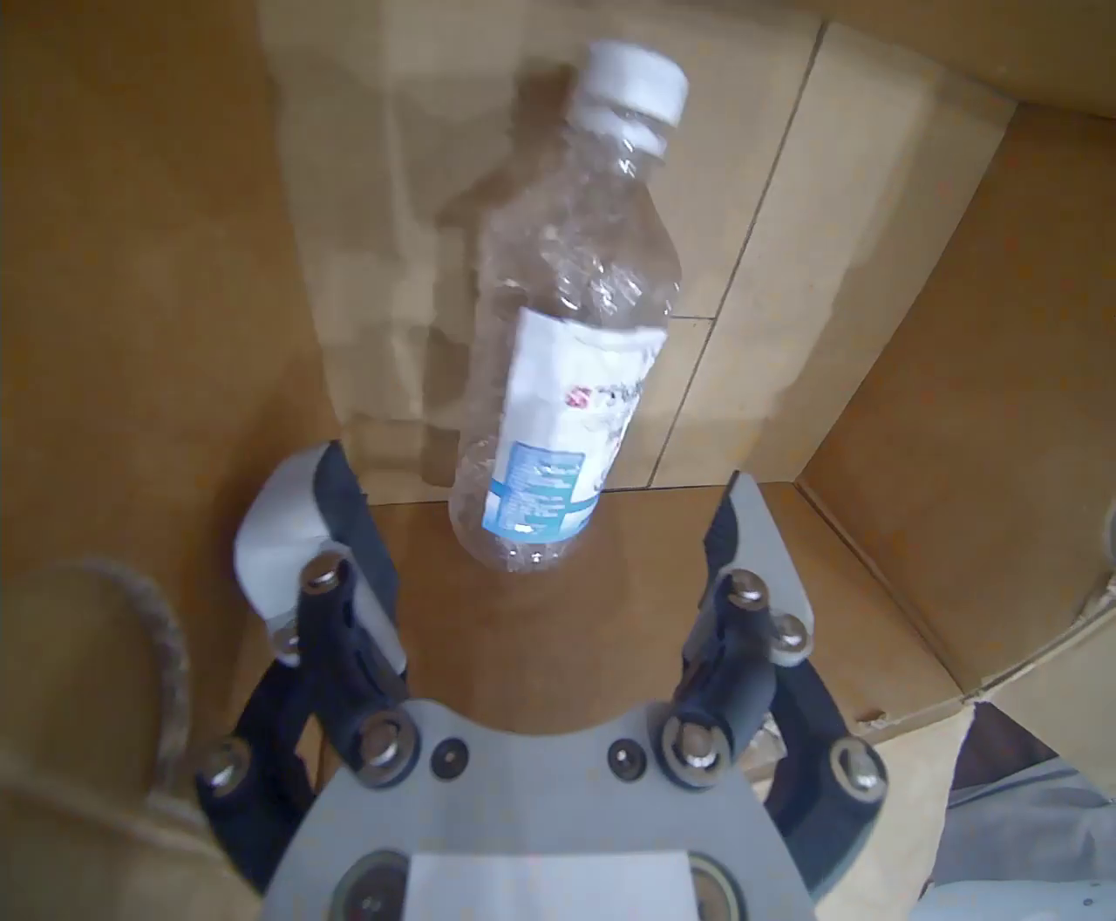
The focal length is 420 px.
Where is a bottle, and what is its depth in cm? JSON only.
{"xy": [579, 273], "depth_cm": 11.7}
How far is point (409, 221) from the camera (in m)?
0.15
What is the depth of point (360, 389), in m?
0.19
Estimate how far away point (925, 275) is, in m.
0.20
